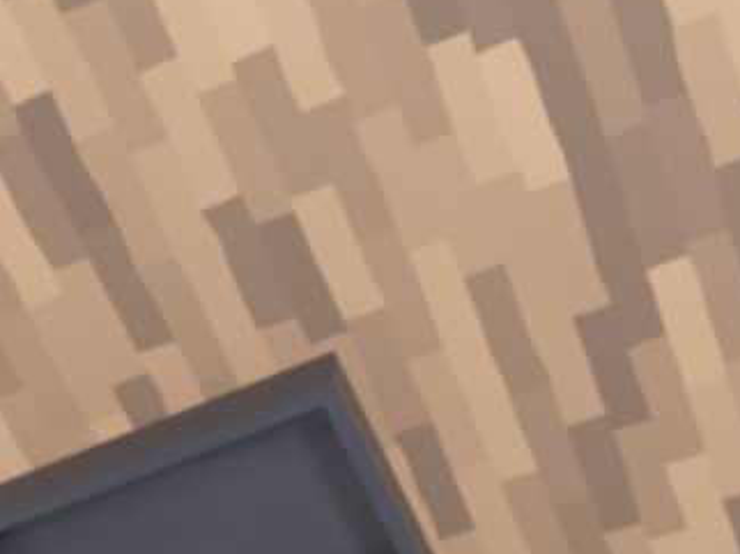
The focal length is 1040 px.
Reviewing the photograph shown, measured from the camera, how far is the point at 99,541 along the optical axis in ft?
1.50

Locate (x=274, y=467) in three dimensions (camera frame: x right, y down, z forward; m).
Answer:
(-0.041, 0.082, 0.445)

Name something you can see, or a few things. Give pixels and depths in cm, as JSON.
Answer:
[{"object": "tray", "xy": [191, 543], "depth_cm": 45.9}]

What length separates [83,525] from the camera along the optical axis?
0.45 metres

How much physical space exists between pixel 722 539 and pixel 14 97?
1.152 ft

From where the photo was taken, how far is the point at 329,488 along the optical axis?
450 millimetres

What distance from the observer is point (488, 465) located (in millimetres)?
450

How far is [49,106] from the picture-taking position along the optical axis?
0.39 meters

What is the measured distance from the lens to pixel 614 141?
1.311 feet

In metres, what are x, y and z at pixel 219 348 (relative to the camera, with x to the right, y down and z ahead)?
(-0.063, 0.030, 0.427)

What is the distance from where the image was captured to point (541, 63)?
15.27 inches

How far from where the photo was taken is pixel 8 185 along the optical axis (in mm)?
400
